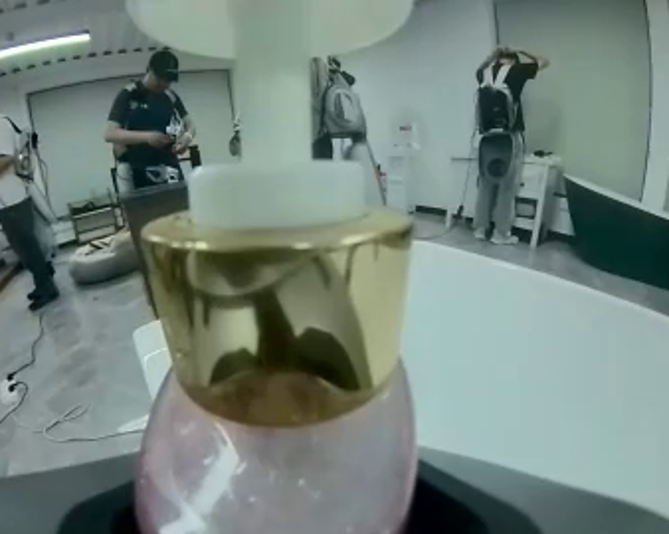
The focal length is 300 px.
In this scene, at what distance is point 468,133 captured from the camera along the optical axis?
3.333m

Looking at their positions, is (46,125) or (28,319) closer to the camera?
(28,319)

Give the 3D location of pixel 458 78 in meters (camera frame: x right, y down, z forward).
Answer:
(1.480, -2.244, 3.190)

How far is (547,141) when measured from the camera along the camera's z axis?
2.699 metres

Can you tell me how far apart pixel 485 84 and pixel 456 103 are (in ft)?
3.809

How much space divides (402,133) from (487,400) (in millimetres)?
3765

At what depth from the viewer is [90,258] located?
86.64 inches

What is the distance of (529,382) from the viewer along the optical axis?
0.608m

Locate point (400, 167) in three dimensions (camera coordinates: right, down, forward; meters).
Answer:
(0.877, -1.317, 3.874)

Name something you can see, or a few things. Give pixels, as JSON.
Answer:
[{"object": "bathtub", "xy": [604, 370]}, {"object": "bottle", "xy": [274, 475]}]

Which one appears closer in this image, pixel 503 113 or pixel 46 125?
pixel 503 113

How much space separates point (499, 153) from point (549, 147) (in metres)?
0.895

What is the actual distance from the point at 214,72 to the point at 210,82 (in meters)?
0.199

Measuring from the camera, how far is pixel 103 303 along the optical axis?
1.922 metres

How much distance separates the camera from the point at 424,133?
12.297ft

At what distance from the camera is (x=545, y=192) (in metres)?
2.494

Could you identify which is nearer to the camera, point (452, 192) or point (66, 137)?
point (452, 192)

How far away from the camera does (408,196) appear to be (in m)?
4.004
